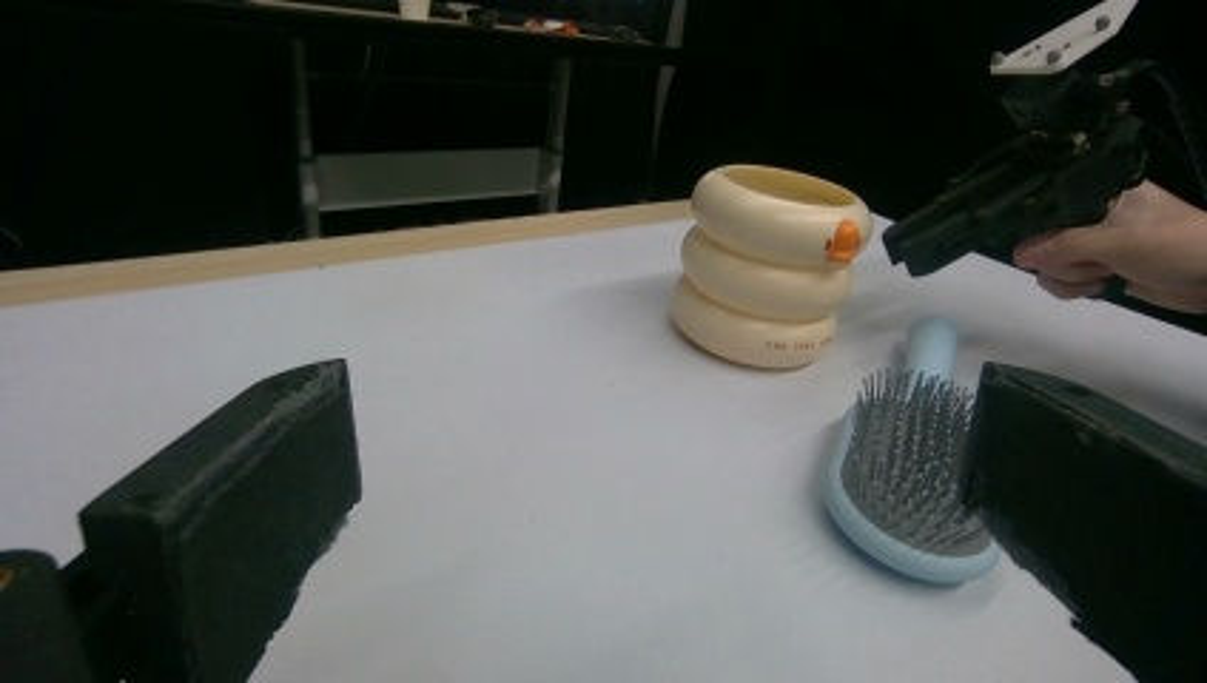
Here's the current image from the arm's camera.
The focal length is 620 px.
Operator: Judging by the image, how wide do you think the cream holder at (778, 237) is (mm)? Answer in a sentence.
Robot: The estimated width of the cream holder at (778, 237) is 96 mm.
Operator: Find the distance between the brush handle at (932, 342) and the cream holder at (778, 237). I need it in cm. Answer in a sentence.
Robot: Going straight from the brush handle at (932, 342) to the cream holder at (778, 237) covers 13.3 cm.
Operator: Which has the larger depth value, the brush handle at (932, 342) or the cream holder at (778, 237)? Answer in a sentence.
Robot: Of the brush handle at (932, 342) and the cream holder at (778, 237), the more distant from the viewpoint is the brush handle.
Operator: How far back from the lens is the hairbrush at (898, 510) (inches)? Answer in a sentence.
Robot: Looking through the camera, the hairbrush at (898, 510) is about 9.4 in away.
